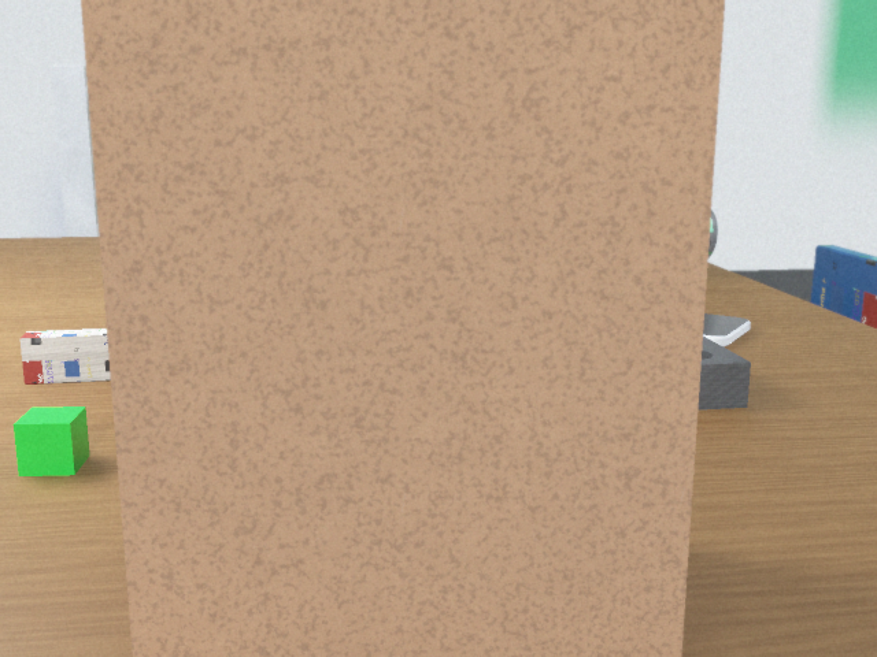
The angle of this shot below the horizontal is 13°.
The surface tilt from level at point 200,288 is 90°.
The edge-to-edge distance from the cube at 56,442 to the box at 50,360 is 5.2 inches.
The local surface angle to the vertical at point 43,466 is 0°.
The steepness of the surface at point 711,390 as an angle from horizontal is 90°.
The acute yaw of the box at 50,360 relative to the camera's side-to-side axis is 11°.
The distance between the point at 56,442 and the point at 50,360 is 6.4 inches.
